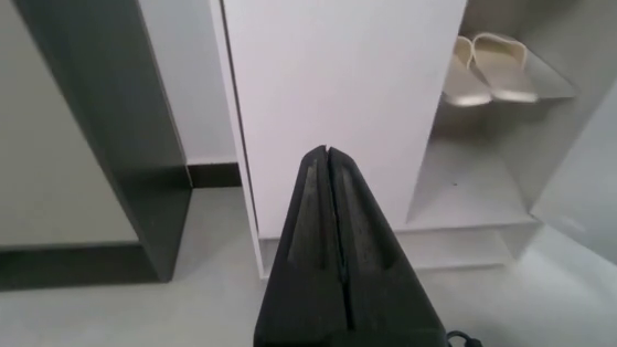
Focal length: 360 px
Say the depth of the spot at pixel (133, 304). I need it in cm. 71.3 cm.
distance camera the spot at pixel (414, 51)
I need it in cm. 43.2 cm.
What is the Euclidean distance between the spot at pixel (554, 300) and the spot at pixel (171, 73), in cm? 89.3 cm.
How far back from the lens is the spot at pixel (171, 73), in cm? 73.7 cm.
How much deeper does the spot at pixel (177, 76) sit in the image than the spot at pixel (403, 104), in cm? 26.3 cm.
